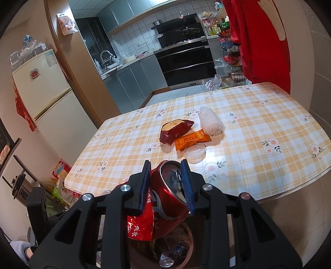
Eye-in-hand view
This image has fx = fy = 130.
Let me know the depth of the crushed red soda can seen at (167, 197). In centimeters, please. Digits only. 9.1
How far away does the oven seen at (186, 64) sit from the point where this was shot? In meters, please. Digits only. 1.894
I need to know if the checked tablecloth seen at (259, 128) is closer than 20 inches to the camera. Yes.
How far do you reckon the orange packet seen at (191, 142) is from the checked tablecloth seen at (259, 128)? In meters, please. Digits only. 0.240
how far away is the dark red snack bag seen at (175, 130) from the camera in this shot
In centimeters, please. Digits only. 44.5
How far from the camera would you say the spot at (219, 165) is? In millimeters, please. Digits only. 316
